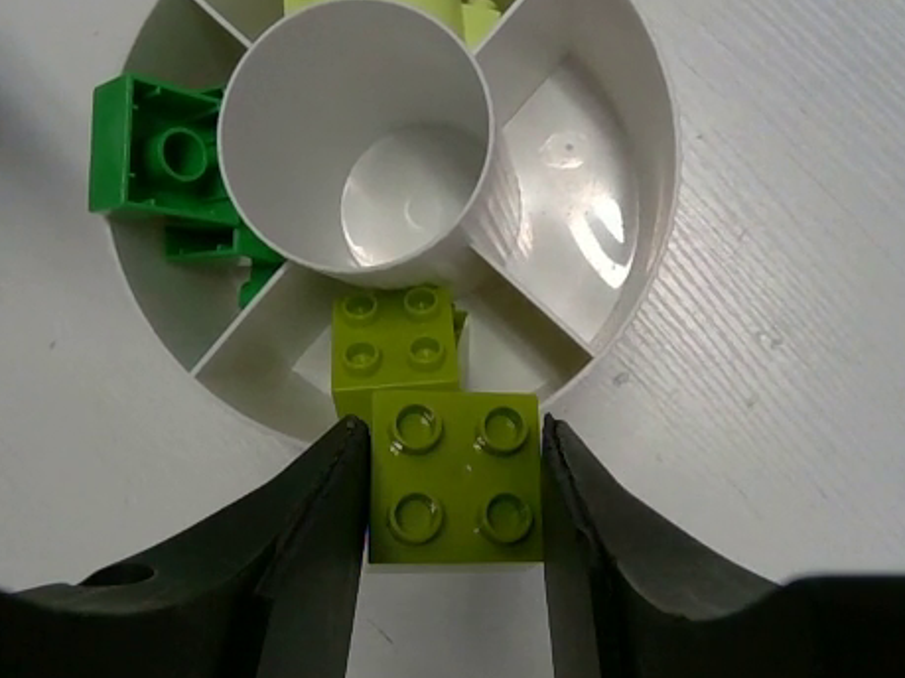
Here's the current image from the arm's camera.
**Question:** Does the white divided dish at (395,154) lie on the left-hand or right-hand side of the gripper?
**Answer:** left

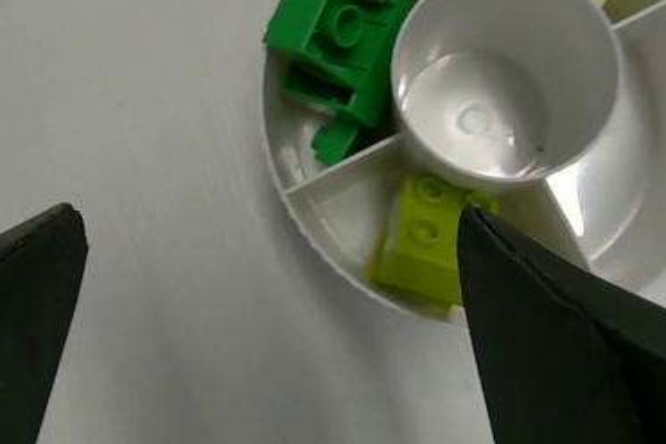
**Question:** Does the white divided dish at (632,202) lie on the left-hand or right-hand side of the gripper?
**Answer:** right

